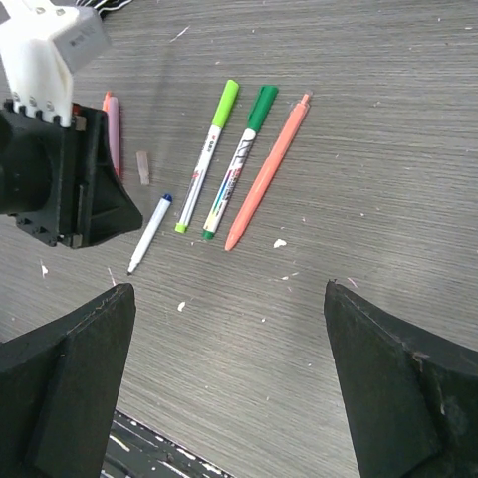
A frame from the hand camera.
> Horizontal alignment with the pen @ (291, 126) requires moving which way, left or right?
right
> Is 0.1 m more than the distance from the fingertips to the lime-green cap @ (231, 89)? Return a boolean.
false
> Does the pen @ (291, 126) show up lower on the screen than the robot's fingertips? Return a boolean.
false
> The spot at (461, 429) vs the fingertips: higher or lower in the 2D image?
lower
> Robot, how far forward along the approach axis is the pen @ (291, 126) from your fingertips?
roughly 0.193 m
